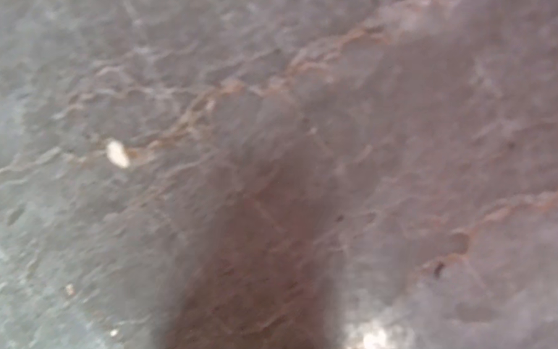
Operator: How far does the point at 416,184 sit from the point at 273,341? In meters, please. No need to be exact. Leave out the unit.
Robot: 0.05
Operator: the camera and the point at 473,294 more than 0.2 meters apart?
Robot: nope
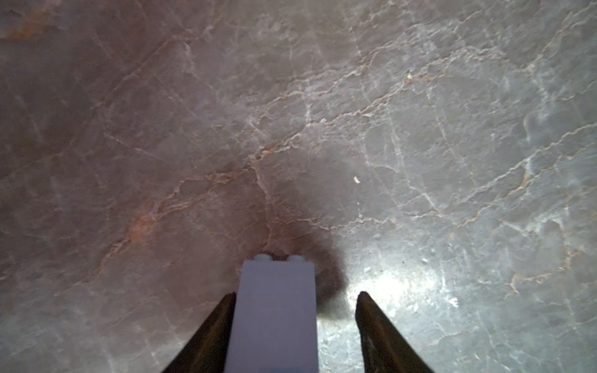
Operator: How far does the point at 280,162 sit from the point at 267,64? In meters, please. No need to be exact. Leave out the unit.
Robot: 0.04
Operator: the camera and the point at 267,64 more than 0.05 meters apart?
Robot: yep
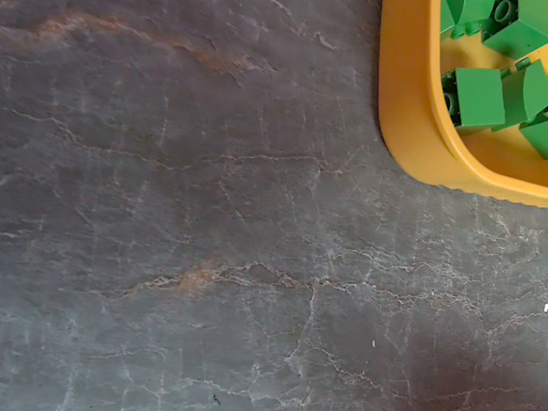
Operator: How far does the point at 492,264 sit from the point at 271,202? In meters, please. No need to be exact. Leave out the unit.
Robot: 0.17
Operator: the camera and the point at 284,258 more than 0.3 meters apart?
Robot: nope
